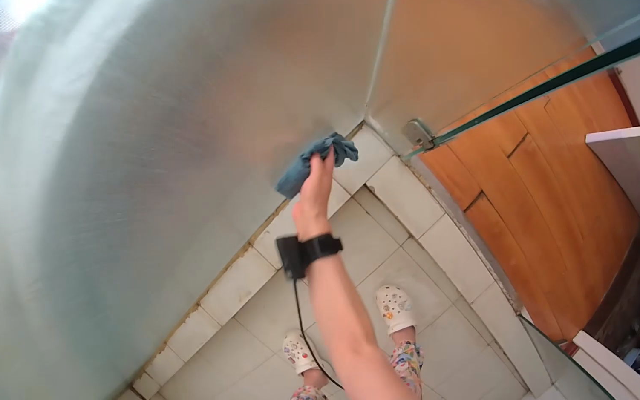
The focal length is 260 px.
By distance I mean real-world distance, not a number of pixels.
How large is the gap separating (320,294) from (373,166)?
1.343 feet

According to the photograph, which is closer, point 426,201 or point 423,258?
point 426,201

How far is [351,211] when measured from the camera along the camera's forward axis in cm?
76.2

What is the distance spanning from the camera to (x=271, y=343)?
819mm

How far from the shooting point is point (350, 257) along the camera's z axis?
0.772 m

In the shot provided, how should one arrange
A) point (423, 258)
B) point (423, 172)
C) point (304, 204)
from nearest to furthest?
point (304, 204), point (423, 172), point (423, 258)

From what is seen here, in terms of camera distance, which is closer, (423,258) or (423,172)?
(423,172)

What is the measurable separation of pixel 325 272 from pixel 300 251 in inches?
2.00

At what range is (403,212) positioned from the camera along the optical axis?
0.696m

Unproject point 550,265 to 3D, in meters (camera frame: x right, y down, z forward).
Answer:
(0.951, 0.244, 0.739)

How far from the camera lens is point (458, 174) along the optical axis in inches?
30.12

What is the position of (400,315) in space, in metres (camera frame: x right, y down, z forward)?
(0.243, 0.344, 0.707)

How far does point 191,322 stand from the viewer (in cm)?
75.5

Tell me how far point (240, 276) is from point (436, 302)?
0.638 m

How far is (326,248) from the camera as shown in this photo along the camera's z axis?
39.5cm

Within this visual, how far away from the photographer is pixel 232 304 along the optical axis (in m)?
0.745

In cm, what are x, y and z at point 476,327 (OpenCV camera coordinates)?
(56.3, 44.5, 73.2)

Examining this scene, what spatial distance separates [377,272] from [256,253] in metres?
0.371

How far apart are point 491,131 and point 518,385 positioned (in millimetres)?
1141

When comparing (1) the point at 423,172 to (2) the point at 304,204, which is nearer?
(2) the point at 304,204

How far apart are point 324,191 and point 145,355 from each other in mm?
994

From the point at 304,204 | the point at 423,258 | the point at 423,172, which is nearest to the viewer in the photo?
the point at 304,204

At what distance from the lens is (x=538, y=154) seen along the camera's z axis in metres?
0.725
